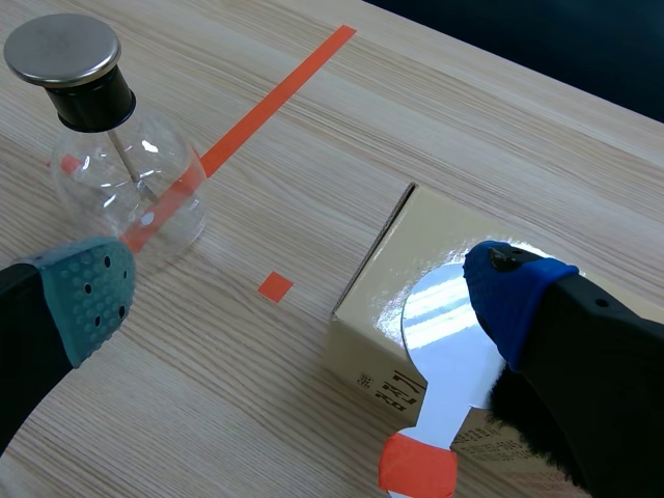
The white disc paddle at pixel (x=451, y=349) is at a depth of 7 inches.
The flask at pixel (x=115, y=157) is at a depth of 9 inches.
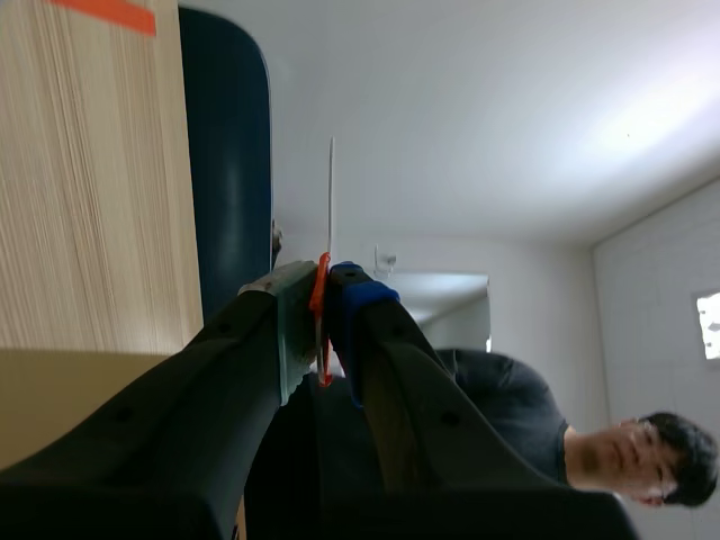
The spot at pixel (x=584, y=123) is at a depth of 60 inches.
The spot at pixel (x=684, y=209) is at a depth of 78 inches.
